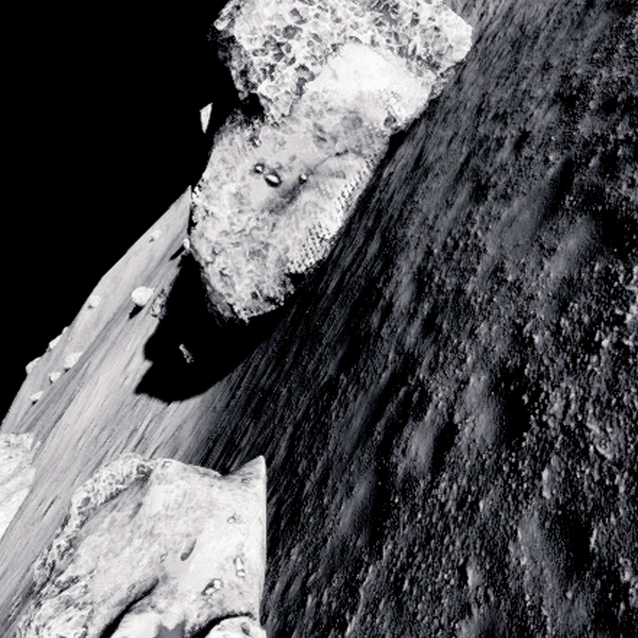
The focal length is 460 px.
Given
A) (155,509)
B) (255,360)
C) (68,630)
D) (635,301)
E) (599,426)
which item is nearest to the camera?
(599,426)

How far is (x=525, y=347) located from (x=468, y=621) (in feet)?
8.31

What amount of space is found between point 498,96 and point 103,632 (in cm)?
1225

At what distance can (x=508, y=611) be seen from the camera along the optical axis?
3.54m

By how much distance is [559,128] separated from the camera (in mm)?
6936

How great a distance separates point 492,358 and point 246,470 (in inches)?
212

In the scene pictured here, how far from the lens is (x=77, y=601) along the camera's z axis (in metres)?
7.25

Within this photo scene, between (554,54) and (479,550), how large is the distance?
962 centimetres

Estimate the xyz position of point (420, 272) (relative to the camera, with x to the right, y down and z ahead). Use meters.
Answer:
(1.99, -0.93, 8.73)

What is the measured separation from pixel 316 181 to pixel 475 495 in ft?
40.4

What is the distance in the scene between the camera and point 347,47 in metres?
13.2

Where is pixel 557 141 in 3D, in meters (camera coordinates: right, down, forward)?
(3.82, -2.85, 6.74)

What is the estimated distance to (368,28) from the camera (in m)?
13.2

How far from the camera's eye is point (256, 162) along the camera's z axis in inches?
594

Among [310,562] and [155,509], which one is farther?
[155,509]

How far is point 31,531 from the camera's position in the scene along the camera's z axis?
36550 mm

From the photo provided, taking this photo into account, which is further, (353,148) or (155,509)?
(353,148)

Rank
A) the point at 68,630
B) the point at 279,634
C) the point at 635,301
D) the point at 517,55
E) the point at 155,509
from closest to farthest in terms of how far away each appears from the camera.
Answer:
the point at 635,301 < the point at 279,634 < the point at 68,630 < the point at 155,509 < the point at 517,55

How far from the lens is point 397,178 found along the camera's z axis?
14531 mm

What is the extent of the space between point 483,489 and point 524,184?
15.9ft

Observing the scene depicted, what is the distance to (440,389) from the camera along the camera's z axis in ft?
19.5

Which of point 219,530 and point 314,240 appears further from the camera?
point 314,240

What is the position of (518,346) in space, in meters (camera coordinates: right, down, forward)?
(2.24, 0.28, 5.01)
